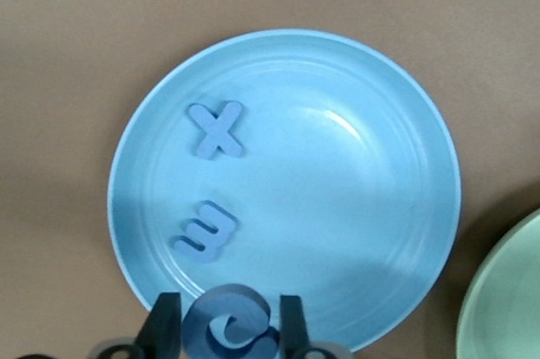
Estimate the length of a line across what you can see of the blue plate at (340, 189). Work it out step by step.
Actual span ≈ 19.1 cm
Edge pixels: (119, 145), (457, 216)
Span in the image = √((457 - 119)² + (216 - 145)²) = 345 px
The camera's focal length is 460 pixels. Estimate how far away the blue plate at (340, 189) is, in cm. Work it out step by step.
Distance from the camera = focal length × actual span / span in the image = 460 × 19.1 / 345 = 25.5 cm
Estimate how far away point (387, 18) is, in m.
0.263
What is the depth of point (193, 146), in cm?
26.7
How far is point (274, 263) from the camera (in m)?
0.286
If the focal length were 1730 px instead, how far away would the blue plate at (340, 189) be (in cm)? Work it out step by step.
Distance from the camera = focal length × actual span / span in the image = 1730 × 19.1 / 345 = 95.8 cm
